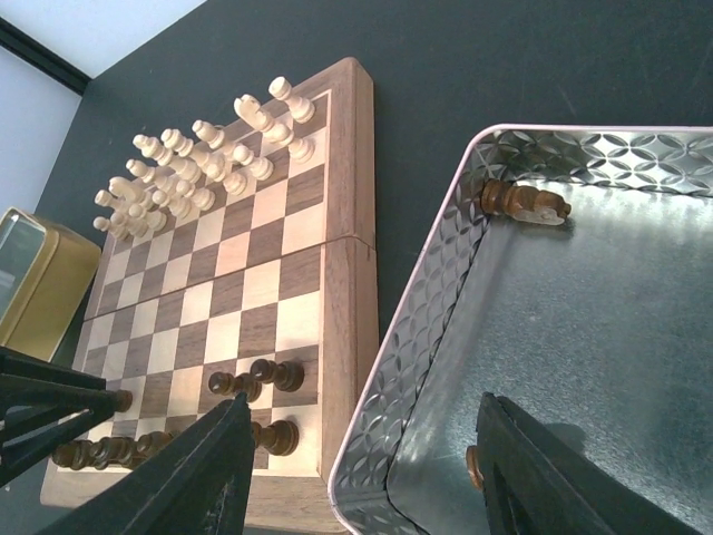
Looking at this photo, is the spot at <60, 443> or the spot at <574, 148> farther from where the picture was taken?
The spot at <60, 443> is the farther one.

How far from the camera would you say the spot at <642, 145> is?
Its depth is about 6.1 inches.

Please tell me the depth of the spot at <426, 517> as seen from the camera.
Around 7.5 inches.

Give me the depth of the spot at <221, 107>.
Around 17.0 inches.

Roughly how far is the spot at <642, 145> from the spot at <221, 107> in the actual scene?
Straight line: 15.0 inches.

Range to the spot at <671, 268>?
Estimated at 6.7 inches.

